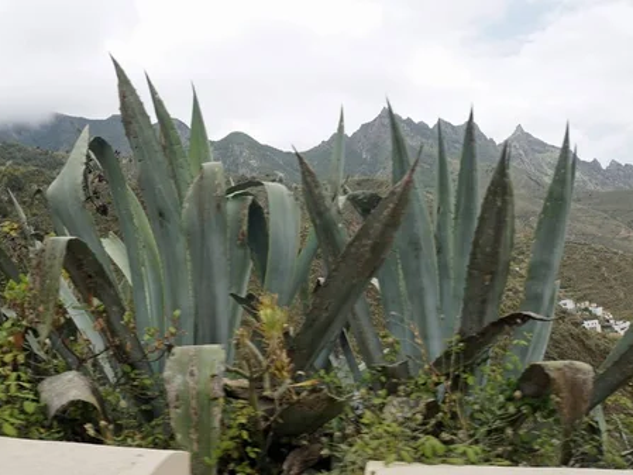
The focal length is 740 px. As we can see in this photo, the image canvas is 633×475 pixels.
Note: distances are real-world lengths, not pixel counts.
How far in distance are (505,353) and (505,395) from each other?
163mm

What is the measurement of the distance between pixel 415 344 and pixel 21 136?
77.2m

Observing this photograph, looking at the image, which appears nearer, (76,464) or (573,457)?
(76,464)

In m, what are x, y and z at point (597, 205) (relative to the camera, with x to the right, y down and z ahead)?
(29.71, -3.44, 80.60)

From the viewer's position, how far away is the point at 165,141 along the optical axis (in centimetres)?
236

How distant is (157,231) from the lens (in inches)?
89.2

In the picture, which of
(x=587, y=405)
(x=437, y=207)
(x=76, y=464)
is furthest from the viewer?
(x=437, y=207)

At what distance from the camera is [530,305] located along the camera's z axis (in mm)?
2356

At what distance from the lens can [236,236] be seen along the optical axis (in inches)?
93.4

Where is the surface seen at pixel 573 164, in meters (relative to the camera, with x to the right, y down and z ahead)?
(0.78, -0.22, 2.32)

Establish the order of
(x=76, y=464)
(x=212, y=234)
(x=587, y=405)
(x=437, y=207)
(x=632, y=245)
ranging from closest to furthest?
(x=76, y=464), (x=587, y=405), (x=212, y=234), (x=437, y=207), (x=632, y=245)

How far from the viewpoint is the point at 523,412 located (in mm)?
1915

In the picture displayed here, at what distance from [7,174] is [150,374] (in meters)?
8.41

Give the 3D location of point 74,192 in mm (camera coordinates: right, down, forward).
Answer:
(-761, -142, 2301)

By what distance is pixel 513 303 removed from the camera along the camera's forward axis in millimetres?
6988

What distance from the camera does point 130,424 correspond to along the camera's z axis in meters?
2.02

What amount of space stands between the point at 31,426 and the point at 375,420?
0.84 meters

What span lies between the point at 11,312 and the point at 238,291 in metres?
0.76

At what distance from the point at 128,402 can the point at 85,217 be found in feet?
1.97

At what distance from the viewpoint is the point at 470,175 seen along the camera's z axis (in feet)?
7.96

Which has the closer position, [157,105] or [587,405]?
[587,405]

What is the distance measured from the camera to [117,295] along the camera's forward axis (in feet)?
7.05

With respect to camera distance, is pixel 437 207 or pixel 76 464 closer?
pixel 76 464
